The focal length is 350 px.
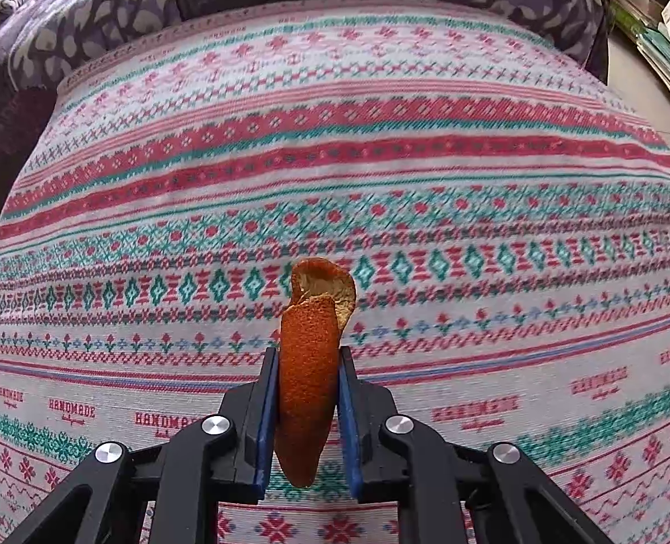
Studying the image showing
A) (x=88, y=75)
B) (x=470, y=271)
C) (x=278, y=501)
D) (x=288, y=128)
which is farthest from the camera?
(x=88, y=75)

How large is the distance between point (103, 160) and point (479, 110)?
0.256 meters

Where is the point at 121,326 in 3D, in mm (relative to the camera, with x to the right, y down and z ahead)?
(-113, 29, 161)

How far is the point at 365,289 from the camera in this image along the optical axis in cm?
15.8

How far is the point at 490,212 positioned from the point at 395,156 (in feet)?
0.191

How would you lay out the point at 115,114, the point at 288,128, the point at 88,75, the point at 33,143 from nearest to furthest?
the point at 288,128
the point at 115,114
the point at 88,75
the point at 33,143

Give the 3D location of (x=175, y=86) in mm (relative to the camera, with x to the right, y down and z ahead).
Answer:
(-120, -144, 223)

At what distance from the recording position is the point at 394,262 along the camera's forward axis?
0.527 feet

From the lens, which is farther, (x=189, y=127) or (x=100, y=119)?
(x=100, y=119)

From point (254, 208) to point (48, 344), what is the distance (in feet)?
0.514

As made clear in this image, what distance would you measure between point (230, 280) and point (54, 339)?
12.6 centimetres

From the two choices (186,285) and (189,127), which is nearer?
(186,285)

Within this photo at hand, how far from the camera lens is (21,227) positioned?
201mm

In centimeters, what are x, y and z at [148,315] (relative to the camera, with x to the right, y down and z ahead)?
(-9.5, 2.2, 16.2)

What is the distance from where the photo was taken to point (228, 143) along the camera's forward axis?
19.3 centimetres

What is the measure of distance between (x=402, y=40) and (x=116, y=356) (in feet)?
0.932

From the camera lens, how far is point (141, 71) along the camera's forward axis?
9.80 inches

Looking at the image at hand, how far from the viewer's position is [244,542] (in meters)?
0.119

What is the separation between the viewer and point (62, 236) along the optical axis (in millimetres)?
188

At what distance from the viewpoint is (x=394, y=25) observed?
231mm

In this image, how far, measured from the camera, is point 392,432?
0.074 m

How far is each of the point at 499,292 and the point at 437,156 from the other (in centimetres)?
8.0

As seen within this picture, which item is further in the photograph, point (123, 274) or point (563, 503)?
point (123, 274)
